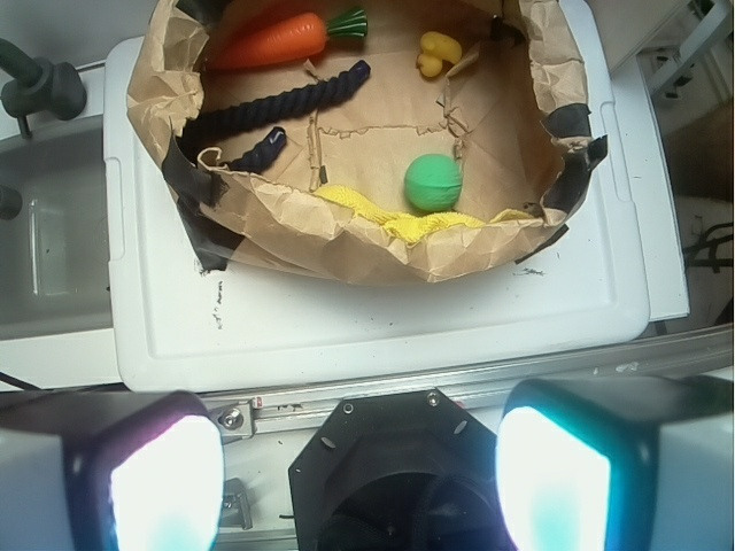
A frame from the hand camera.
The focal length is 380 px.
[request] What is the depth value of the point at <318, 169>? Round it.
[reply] From the viewpoint of this photo, the point at <318, 169> is 34 cm away.
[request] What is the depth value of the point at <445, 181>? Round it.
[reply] From the viewpoint of this photo, the point at <445, 181> is 31 cm away.
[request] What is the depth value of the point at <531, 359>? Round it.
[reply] From the viewpoint of this photo, the point at <531, 359> is 36 cm away.
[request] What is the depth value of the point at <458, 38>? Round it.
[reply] From the viewpoint of this photo, the point at <458, 38> is 34 cm away.
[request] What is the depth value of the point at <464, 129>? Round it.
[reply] From the viewpoint of this photo, the point at <464, 129> is 34 cm away.
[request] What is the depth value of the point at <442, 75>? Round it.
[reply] From the viewpoint of this photo, the point at <442, 75> is 35 cm away.
